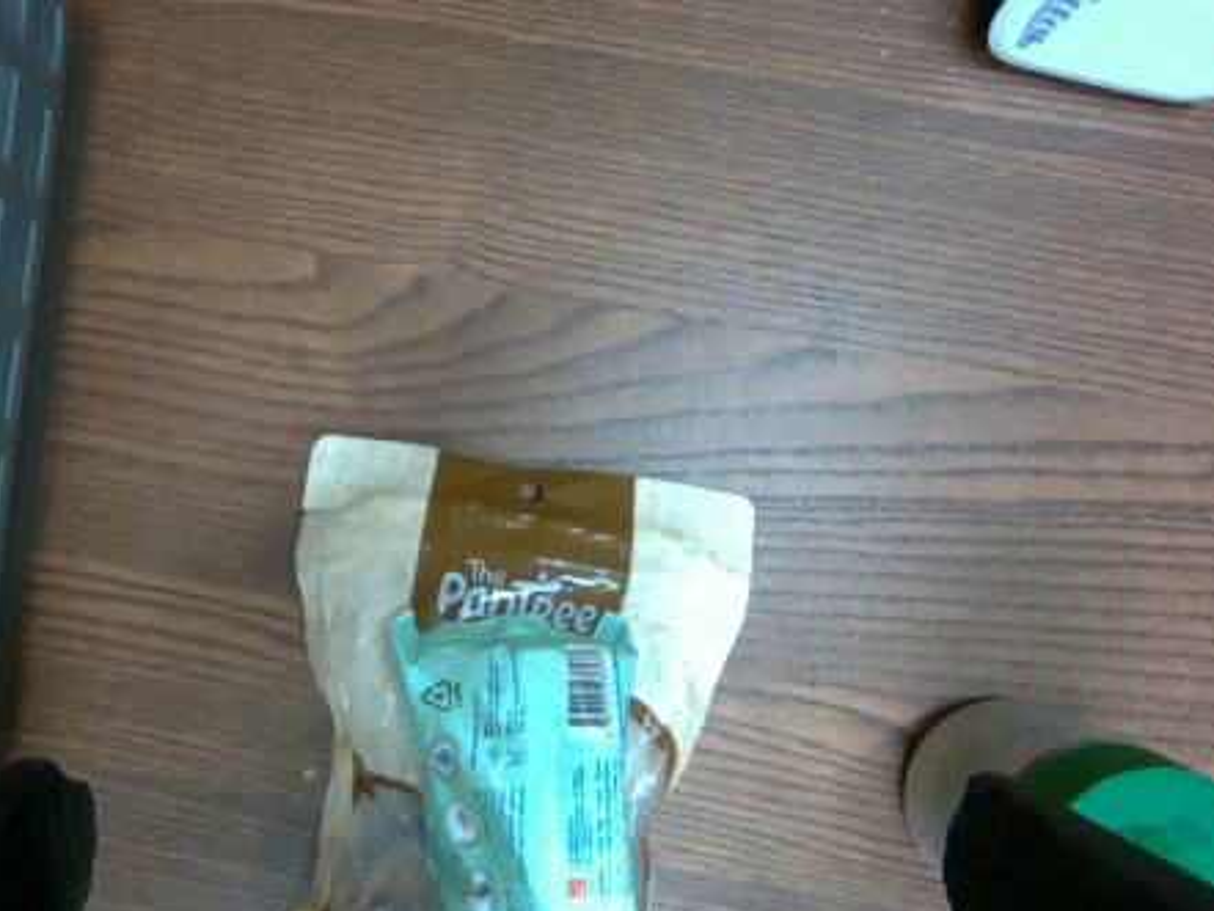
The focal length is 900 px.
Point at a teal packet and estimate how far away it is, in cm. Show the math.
Location: (516, 683)
Opposite edges: (421, 803), (624, 798)
Size in the image = √((624 − 421)² + (803 − 798)²) = 203 px
Physical size ≈ 6.1 cm
Depth = focal length × physical size ÷ size in the image = 900 × 6.1 ÷ 203 = 27.0 cm
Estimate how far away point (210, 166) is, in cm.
31.9
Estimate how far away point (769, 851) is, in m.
0.312
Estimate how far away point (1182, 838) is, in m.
0.227
